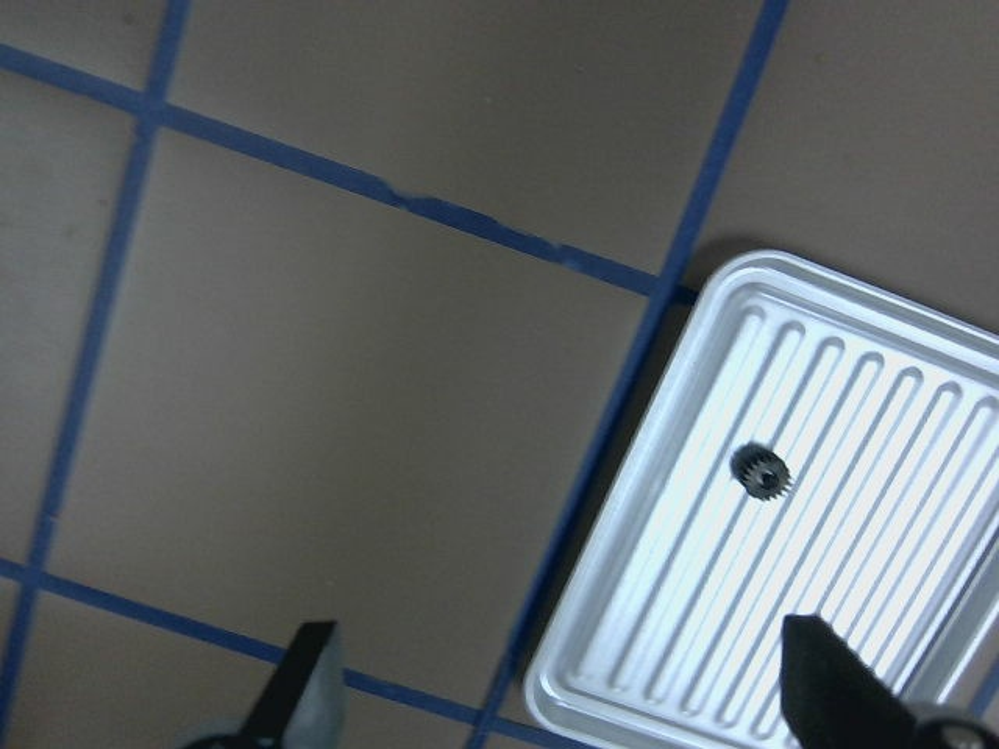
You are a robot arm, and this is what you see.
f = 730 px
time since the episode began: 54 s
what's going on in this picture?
a gripper's two dark fingertips are over a grayish-brown surface with a grid of blue lines, where a pale ribbed tray holds a small black toothed piece.
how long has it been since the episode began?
it's been 54 s.
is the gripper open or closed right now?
it's open, with the two fingers spread wide apart.
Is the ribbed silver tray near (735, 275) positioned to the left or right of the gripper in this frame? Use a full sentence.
The side of the gripper that the ribbed silver tray near (735, 275) is on is the right.
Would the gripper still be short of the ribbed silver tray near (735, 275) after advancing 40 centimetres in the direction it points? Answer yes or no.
no
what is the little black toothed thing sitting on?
it's sitting on the ribbed tray.
